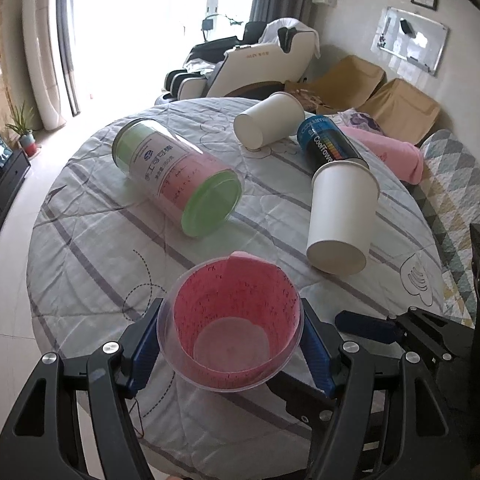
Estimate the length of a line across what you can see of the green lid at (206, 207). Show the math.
Actual span ≈ 6.2 cm
Opposite edges: (183, 231), (237, 177)
Span in the image = √((237 - 183)² + (231 - 177)²) = 76 px
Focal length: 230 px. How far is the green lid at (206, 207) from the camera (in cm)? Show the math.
Distance = focal length · actual span / span in the image = 230 · 6.2 / 76 = 18.8 cm
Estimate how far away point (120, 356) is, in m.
0.070
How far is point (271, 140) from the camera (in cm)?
28.3
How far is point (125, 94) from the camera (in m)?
2.075
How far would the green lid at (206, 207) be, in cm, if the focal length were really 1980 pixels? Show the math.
Distance = focal length · actual span / span in the image = 1980 · 6.2 / 76 = 161.5 cm
